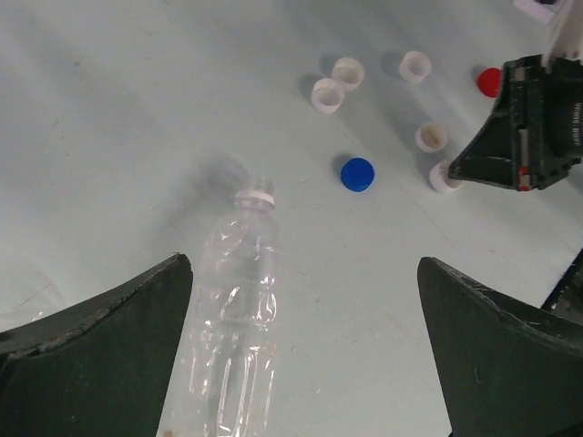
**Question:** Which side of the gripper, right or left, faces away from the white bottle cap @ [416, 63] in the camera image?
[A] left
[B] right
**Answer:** A

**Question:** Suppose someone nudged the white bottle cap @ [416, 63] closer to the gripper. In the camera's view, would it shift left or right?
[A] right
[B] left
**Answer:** B

